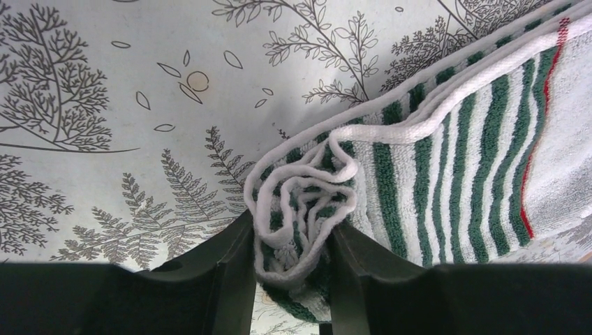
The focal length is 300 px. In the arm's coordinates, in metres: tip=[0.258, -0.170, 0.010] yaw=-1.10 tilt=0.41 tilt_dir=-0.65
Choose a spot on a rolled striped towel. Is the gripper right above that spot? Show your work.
Rolled striped towel: pixel (447, 160)
Spot straight below the gripper: (292, 209)
Offset right in the picture ~ 0.077 m
Offset up in the picture ~ 0.019 m
Picture right, in the arm's axes = (cos(yaw), sin(yaw)) = (cos(-1.10), sin(-1.10)) = (0.454, -0.891)
Picture up, in the arm's axes = (-sin(yaw), cos(yaw)) = (0.891, 0.454)
Move = offset right * picture right + offset up * picture up = 0.077 * (0.454, -0.891) + 0.019 * (0.891, 0.454) = (0.052, -0.060) m
Target = tip + move = (0.258, -0.170) + (0.052, -0.060) = (0.310, -0.230) m
Length of the move = sqrt(0.052**2 + (-0.060)**2) = 0.079 m
Lined up (within 0.02 m)? 0.079 >= 0.02, so no
